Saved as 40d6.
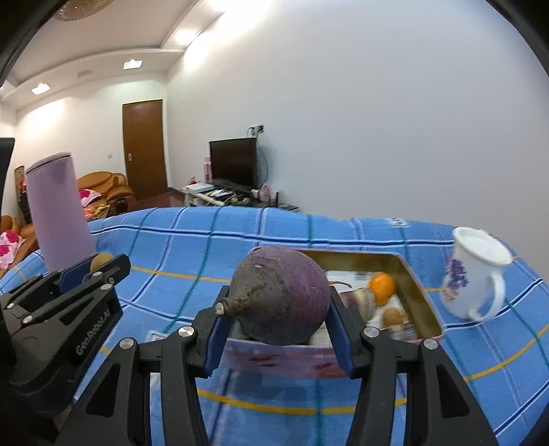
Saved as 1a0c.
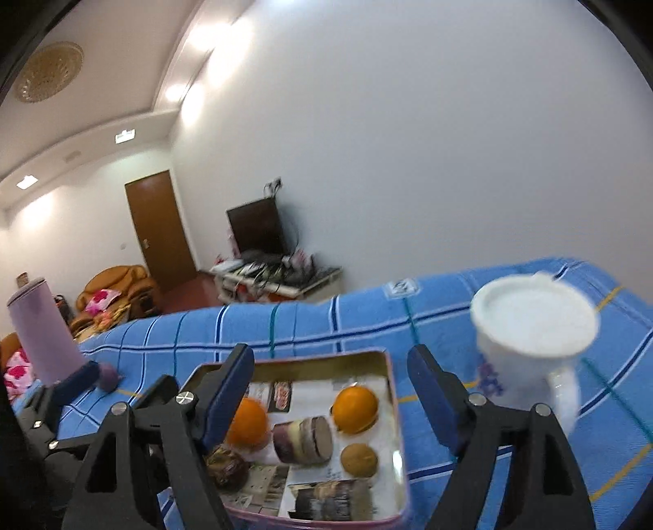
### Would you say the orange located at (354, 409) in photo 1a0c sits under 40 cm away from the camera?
yes

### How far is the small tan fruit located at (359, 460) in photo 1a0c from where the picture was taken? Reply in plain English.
I'd estimate 13.6 cm.

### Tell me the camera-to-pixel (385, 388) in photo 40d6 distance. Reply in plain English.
4.5 cm.

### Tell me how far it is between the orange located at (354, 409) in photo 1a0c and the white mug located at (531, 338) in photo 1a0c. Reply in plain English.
My estimate is 13.7 cm.

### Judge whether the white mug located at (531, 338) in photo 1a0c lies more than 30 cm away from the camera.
no

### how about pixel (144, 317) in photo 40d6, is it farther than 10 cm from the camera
yes

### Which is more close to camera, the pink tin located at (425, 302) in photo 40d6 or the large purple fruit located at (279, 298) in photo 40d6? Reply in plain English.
Pretty sure it's the large purple fruit.

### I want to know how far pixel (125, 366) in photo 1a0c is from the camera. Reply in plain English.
The camera is 30.3 cm from pixel (125, 366) in photo 1a0c.

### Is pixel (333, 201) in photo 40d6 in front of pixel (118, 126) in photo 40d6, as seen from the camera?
yes

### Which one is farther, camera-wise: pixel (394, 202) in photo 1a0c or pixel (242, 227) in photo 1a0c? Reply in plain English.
Pixel (242, 227) in photo 1a0c, I'd say.

